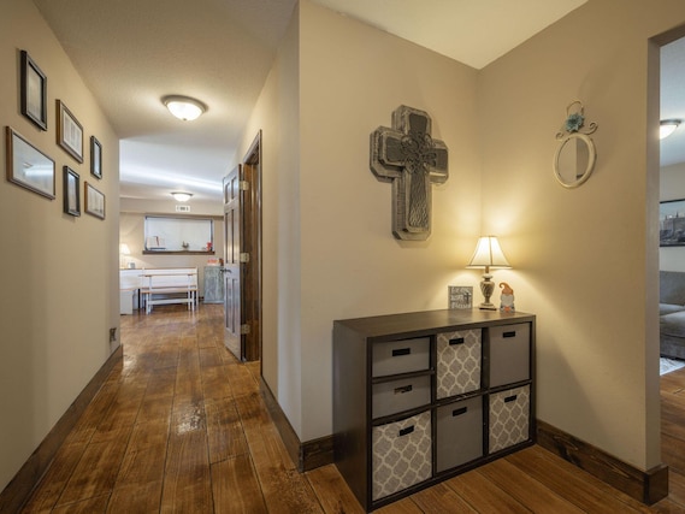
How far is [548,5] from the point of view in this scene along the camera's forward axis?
5.15 feet

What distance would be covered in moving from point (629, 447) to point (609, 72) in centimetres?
175

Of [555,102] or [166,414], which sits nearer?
[555,102]

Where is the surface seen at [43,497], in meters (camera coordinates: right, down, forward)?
(-1.30, 1.06, 1.45)

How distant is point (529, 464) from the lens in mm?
1567

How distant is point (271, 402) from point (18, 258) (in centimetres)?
152

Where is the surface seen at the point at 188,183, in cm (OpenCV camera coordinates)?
(-275, -132, 581)

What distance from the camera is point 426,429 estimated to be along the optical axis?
144cm

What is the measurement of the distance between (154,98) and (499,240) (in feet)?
9.70

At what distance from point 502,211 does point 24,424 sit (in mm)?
2730

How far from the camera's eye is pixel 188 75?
238 centimetres

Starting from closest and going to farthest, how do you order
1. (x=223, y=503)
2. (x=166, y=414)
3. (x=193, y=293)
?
(x=223, y=503)
(x=166, y=414)
(x=193, y=293)

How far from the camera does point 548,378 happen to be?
172 centimetres

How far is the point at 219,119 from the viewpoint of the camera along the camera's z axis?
3130 mm

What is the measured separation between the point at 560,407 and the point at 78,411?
116 inches

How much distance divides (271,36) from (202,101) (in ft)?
3.75

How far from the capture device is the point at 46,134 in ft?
5.95

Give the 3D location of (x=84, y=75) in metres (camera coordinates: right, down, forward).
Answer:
(-1.87, -1.32, 2.39)

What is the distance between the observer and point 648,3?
4.24ft

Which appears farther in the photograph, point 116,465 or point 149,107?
point 149,107

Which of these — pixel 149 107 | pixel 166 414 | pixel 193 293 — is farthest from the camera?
pixel 193 293

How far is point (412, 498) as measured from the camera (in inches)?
53.5

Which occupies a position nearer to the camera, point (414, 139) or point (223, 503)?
point (223, 503)
